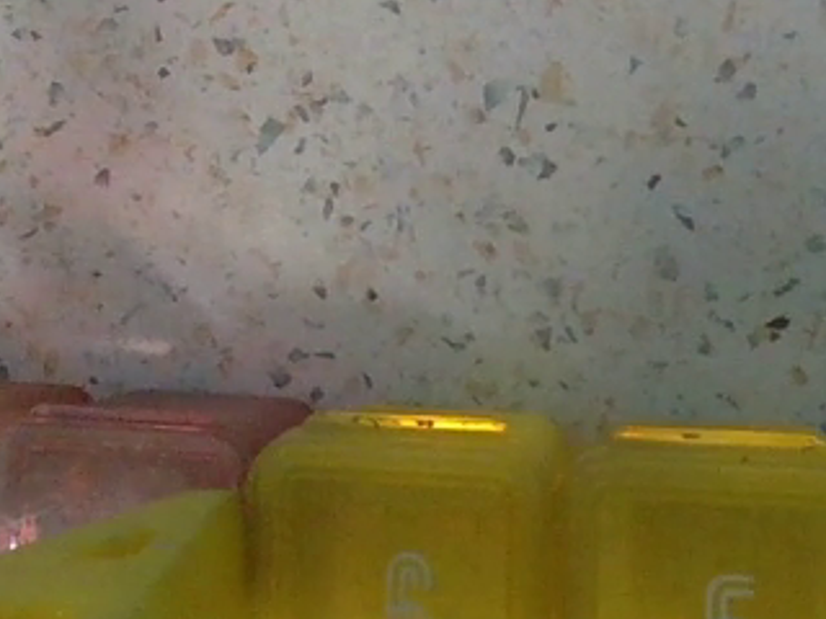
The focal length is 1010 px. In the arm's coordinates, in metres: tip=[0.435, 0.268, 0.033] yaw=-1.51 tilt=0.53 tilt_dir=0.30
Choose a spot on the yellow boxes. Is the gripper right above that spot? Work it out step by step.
Yellow boxes: pixel (561, 584)
Spot straight below the gripper: (566, 542)
Error right in the picture ≈ 0.000 m
Error up in the picture ≈ -0.002 m
Picture right, in the arm's axes = (cos(yaw), sin(yaw)) = (cos(-1.51), sin(-1.51)) = (0.061, -0.998)
Picture up, in the arm's axes = (-sin(yaw), cos(yaw)) = (0.998, 0.061)
Move = error right · picture right + error up · picture up = 0.000 · (0.061, -0.998) + (-0.002) · (0.998, 0.061) = (-0.002, 0.000) m
New position = tip + move = (0.435, 0.268) + (-0.002, 0.000) = (0.433, 0.268) m
Length of the move = √((-0.002)² + 0.000²) = 0.002 m
Lined up (within 0.02 m)? 0.002 < 0.02, so yes
